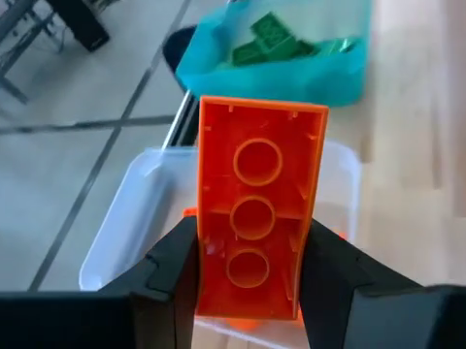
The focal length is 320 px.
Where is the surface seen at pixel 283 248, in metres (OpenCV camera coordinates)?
(0.014, 0.021, 0.090)

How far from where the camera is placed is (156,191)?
299 mm

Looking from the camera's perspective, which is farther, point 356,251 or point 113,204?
point 113,204

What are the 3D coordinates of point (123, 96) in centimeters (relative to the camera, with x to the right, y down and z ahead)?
(-76.3, -54.4, 215.1)

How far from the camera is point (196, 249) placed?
0.284 ft

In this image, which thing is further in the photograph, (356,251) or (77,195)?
(77,195)

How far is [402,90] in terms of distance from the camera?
293 millimetres

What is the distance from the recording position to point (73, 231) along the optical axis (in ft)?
5.291

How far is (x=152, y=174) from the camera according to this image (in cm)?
29.0

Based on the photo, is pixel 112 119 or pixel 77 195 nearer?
pixel 77 195

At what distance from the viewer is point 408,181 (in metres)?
0.245

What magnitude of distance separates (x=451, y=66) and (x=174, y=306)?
329 millimetres

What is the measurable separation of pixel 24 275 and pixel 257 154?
1.954m

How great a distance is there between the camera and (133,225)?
0.900 ft

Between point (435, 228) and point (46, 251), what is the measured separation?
6.056 feet

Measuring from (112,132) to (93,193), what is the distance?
0.452 metres

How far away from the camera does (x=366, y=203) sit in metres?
0.247
